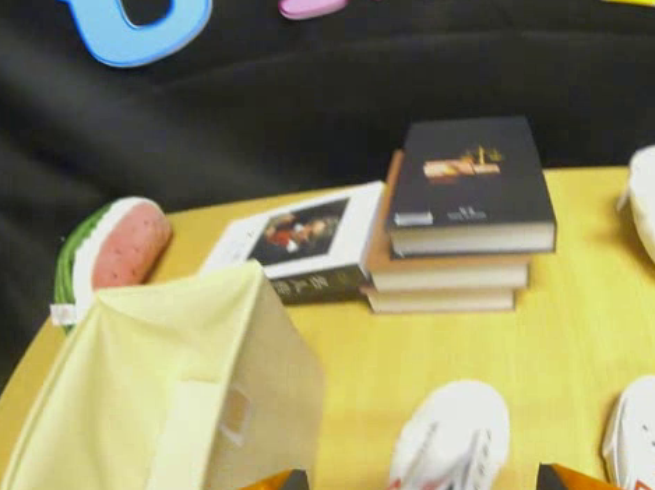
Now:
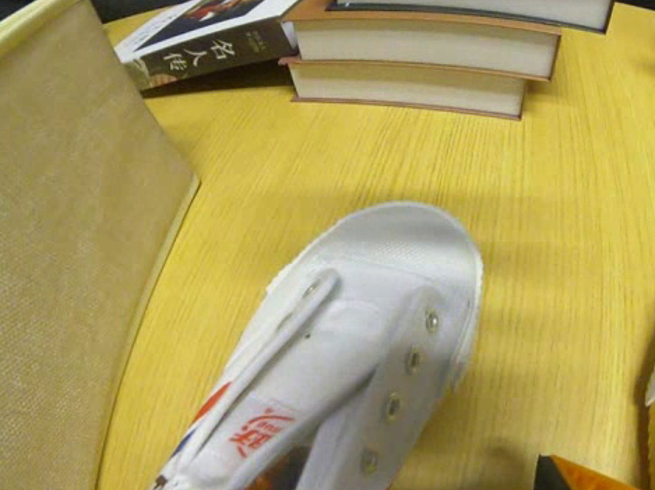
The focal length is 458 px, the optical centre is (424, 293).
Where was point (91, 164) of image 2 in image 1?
[289, 377]
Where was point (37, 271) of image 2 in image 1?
[278, 439]
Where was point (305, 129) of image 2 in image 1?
[384, 334]
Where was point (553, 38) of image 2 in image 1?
[526, 262]
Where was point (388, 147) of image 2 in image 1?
[440, 341]
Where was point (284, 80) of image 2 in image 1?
[361, 299]
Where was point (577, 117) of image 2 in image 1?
[548, 298]
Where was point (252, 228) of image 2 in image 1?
[372, 401]
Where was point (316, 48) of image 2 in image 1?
[385, 283]
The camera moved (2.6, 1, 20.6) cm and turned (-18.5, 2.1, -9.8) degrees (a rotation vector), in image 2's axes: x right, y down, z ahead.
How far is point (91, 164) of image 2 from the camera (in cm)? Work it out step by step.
Match in image 1: (289, 377)
Lens distortion: too large to triangulate
Depth: about 16.6 cm
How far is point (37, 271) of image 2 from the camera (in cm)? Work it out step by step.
Match in image 1: (278, 439)
Lens distortion: too large to triangulate
Depth: about 14.3 cm
